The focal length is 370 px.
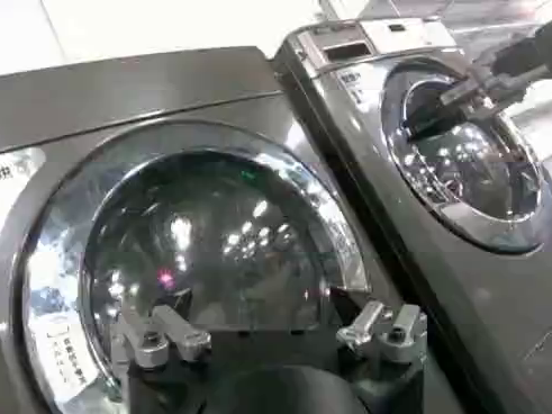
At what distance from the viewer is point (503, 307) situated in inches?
30.04

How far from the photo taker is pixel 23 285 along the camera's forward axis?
0.453 metres

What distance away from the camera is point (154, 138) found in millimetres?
593

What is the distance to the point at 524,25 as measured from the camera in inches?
115.39

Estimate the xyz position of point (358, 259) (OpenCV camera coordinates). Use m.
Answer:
(0.146, 0.095, 0.682)

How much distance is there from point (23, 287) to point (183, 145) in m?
0.310

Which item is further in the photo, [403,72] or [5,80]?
[403,72]

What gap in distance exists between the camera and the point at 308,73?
823 millimetres

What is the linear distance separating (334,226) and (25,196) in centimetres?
50.1

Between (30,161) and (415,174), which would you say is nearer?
(30,161)

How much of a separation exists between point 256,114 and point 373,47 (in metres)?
0.402

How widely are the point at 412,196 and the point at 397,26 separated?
518mm

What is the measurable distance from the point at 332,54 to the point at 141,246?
0.616 meters

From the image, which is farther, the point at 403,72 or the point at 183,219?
the point at 403,72

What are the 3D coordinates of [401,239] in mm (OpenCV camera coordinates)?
(245, 63, 748)

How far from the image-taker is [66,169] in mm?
537

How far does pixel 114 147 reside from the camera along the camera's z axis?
0.560 meters

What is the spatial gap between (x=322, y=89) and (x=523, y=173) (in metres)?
0.577

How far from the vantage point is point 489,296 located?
2.494ft

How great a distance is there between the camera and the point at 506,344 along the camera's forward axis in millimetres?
725

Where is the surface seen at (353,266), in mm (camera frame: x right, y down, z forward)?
(137, 106, 675)
